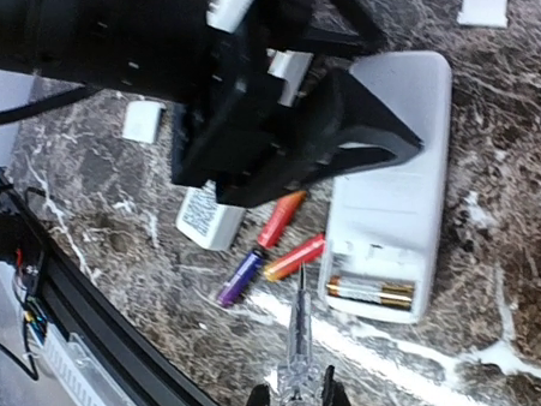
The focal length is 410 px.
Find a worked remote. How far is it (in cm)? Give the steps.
Location: (400, 173)
Edge pixels: (370, 319), (408, 52)
Apparent size = sqrt((408 - 370)**2 + (319 - 52)**2) = 270 px
Physical size ~ 13.3 cm
Depth = focal length * physical size / apparent size = 410 * 13.3 / 270 = 20.2 cm
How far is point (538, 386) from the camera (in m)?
0.148
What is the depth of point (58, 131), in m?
0.442
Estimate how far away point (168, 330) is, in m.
0.276
